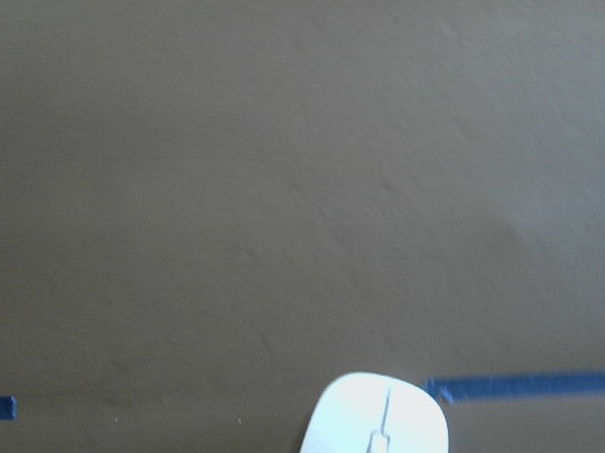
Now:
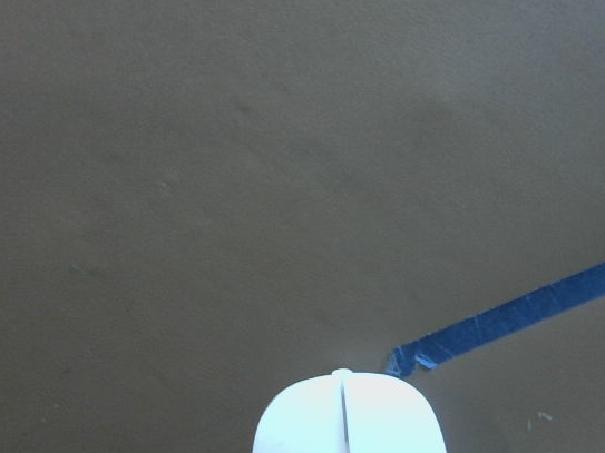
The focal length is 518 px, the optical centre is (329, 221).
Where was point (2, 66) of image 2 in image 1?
[249, 106]
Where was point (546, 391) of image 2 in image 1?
[523, 449]
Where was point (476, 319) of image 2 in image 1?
[490, 379]
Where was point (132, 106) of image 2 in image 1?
[318, 158]
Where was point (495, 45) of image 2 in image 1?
[559, 203]
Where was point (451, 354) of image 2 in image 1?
[466, 397]
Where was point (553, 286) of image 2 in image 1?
[550, 376]
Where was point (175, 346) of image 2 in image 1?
[283, 320]
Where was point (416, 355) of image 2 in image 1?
[441, 387]
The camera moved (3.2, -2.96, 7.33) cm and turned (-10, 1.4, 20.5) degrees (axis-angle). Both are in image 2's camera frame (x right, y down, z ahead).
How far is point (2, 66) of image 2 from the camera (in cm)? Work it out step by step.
In image 1: (249, 106)
Lens distortion: small
With the camera's turn undone = (249, 106) rotated by (10, -1.4, -20.5) degrees = (178, 48)
Parallax in x = 178 - 2 = 176 px
Pixels from centre = 178 - 329 = -151 px
Depth = (focal length × move right - pixels from centre × move ahead) / parallax = (518 × 3.2 - (-151) × 7.33) / 176 = (1657.6 - (-1106.83)) / 176 = 2764.43 / 176 = 15.7 cm
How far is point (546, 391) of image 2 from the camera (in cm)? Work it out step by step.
In image 1: (523, 449)
Lens distortion: small
With the camera's turn undone = (523, 449) rotated by (10, -1.4, -20.5) degrees = (548, 274)
Parallax in y = 274 - 391 = -117 px
Pixels from centre = 274 - 221 = 53 px
Depth = (focal length × move down - pixels from centre × move ahead) / parallax = (518 × (-2.96) - 53 × 7.33) / (-117) = (-1533.28 - 388.49) / (-117) = -1921.77 / (-117) = 16.4 cm
